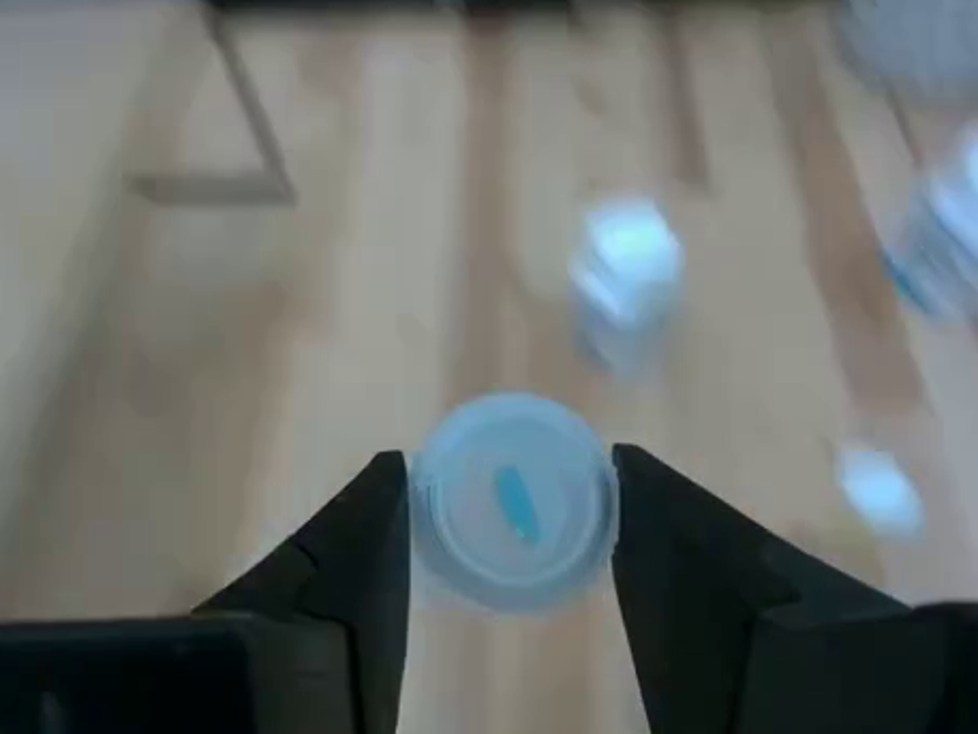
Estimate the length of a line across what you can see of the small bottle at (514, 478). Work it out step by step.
Physical size ≈ 3.1 cm
Edges: (514, 394), (514, 610)
Size in pixels = 610 − 394 = 216 px
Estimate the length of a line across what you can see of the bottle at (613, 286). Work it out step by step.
Physical size ≈ 5.2 cm
Edges: (572, 286), (679, 286)
Size in pixels = 679 − 572 = 107 px
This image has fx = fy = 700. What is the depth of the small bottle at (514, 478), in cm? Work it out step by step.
Depth = focal length × physical size / size in pixels = 700 × 3.1 / 216 = 10.0 cm
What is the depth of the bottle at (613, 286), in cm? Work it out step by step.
Depth = focal length × physical size / size in pixels = 700 × 5.2 / 107 = 34.0 cm
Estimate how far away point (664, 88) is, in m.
0.502
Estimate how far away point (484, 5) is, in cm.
57.0
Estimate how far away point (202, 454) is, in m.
0.384
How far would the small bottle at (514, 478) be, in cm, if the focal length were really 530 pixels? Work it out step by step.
Depth = focal length × physical size / size in pixels = 530 × 3.1 / 216 = 7.6 cm
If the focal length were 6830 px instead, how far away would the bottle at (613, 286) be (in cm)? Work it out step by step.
Depth = focal length × physical size / size in pixels = 6830 × 5.2 / 107 = 331.9 cm
